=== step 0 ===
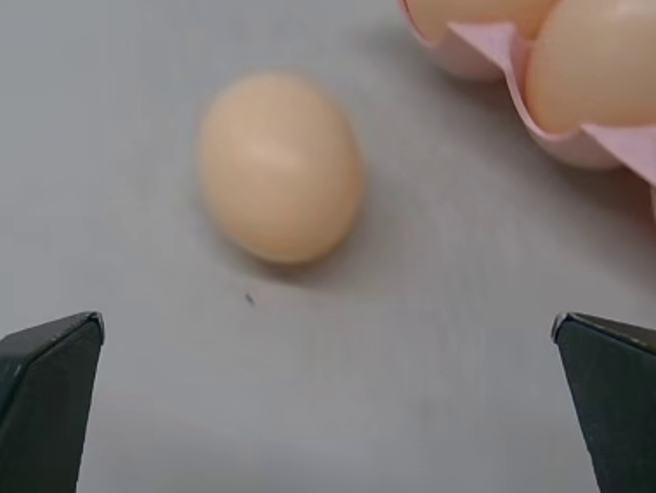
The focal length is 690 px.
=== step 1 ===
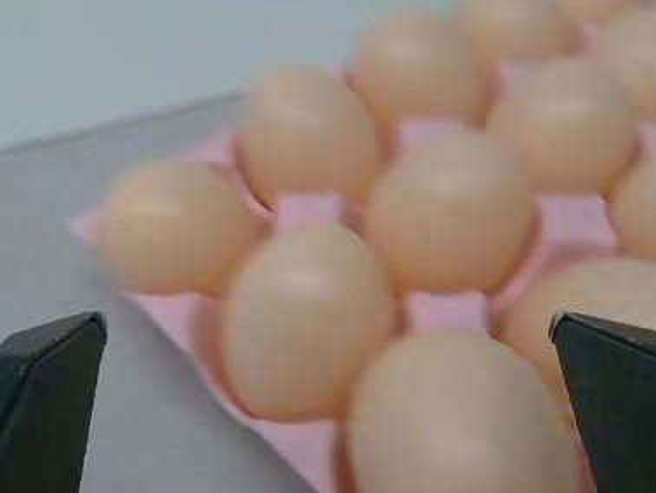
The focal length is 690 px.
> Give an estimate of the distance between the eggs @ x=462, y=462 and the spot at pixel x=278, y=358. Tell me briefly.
My estimate is 4.4 centimeters.
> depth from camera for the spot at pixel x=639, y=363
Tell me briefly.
Looks like 8.5 centimeters.
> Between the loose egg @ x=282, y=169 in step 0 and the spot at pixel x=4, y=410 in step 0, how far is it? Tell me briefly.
My estimate is 9.6 centimeters.
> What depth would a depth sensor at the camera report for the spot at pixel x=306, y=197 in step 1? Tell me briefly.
The spot at pixel x=306, y=197 in step 1 sits about 18.1 centimeters away.
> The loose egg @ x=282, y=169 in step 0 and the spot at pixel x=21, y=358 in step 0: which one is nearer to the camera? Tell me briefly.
That would be the spot at pixel x=21, y=358 in step 0.
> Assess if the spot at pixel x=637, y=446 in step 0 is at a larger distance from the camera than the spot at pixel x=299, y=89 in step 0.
nope
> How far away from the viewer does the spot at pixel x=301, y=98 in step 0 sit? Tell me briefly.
About 15.9 centimeters from the camera.
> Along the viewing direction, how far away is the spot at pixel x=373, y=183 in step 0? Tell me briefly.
About 19.0 centimeters.
